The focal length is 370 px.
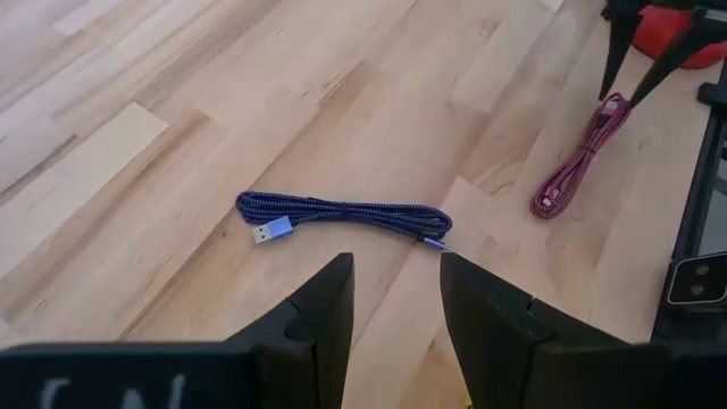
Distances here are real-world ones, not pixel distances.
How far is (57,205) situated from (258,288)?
0.553ft

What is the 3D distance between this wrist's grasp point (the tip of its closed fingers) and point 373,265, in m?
0.182

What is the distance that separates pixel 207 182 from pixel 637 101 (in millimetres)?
380

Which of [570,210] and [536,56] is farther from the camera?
[536,56]

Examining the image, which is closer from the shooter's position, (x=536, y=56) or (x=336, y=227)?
(x=336, y=227)

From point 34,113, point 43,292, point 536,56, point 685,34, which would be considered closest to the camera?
point 43,292

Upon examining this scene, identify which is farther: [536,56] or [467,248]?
[536,56]

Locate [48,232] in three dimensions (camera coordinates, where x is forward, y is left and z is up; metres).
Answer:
(0.270, 0.237, -0.018)

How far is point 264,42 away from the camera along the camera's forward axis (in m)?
0.362

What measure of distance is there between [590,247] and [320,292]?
0.313 meters

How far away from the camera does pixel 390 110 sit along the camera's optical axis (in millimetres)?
348

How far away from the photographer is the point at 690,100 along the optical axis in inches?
15.70

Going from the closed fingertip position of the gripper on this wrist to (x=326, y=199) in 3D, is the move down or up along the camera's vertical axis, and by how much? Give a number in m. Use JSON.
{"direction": "up", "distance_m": 0.026}

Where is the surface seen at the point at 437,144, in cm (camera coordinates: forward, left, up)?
(33.9, -6.6, 5.8)

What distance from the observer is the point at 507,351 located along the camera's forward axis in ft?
0.216

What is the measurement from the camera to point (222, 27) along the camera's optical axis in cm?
36.3

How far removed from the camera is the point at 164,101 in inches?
12.76

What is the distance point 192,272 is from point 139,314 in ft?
0.144

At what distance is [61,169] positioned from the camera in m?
0.290

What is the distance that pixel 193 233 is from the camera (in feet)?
0.927

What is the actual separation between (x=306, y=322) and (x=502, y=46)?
418 millimetres

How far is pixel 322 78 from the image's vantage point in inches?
13.90

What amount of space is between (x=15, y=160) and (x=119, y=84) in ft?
0.328

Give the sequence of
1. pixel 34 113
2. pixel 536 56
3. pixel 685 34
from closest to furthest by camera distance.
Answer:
1. pixel 685 34
2. pixel 34 113
3. pixel 536 56

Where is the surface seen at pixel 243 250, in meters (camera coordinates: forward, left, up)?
(0.282, 0.094, -0.033)

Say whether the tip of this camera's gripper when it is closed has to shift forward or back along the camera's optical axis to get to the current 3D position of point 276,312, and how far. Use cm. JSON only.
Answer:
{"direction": "back", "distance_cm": 3.9}

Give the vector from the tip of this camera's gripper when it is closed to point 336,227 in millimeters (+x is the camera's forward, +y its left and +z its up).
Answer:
(188, 34, 3)
